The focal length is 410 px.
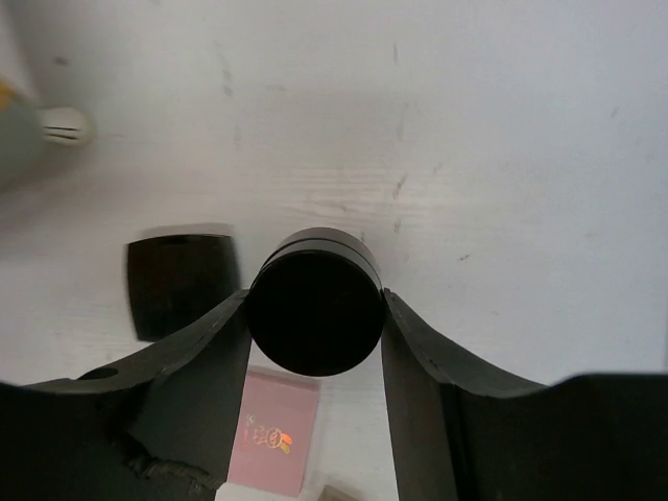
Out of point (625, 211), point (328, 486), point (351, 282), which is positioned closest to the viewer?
point (351, 282)

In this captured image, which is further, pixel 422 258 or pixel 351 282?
pixel 422 258

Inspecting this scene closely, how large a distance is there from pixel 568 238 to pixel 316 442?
20.5cm

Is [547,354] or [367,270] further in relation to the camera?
[547,354]

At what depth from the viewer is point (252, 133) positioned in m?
0.259

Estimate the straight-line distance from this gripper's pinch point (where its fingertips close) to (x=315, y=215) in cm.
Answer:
11.8

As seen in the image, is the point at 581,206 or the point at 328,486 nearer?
the point at 581,206

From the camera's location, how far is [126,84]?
0.263 m

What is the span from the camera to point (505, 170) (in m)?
0.248

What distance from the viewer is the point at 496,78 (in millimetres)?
244

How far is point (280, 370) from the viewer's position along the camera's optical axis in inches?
10.54

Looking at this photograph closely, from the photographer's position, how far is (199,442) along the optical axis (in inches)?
3.74

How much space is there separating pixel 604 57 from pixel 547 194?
86mm

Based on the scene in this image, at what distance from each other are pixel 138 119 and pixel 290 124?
0.330ft

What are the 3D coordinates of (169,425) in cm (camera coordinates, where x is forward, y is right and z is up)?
(7.8, -3.1, -3.2)

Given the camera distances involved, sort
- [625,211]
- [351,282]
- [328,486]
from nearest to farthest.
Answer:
[351,282], [625,211], [328,486]

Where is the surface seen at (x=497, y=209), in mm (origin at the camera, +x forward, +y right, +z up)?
(250, 100, 29)

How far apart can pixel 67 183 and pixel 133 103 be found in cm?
7.0

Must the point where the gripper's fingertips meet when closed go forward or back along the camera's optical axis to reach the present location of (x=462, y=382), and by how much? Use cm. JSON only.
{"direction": "back", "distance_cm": 7.8}

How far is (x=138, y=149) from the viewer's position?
0.265m

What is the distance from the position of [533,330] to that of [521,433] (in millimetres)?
228

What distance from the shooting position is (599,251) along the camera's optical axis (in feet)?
0.809

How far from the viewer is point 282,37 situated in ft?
0.830

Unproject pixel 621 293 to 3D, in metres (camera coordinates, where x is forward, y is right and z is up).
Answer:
(0.247, 0.176, -0.023)

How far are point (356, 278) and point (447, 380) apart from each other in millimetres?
64

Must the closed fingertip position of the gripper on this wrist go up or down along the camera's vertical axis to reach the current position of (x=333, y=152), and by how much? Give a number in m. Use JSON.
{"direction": "up", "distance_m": 0.081}

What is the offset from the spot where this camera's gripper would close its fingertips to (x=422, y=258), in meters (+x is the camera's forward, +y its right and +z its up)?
(0.106, 0.061, 0.016)
